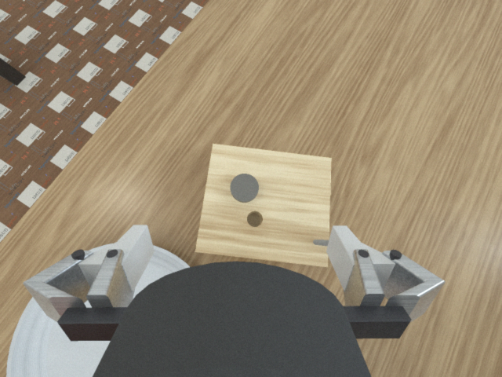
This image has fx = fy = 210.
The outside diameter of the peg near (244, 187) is 2.6 cm.
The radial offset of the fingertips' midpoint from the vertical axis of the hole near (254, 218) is 2.1 cm.
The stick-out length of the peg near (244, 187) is 0.7 cm.
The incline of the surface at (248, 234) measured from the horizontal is 0 deg.
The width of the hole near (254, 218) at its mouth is 1.4 cm.
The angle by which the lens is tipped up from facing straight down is 13 deg.
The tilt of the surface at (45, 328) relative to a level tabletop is 37 deg.
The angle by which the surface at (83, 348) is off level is 0 deg.
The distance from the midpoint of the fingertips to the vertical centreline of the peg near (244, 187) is 4.5 cm.
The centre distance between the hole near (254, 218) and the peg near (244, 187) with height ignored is 2.9 cm.
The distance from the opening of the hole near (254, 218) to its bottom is 1.8 cm.
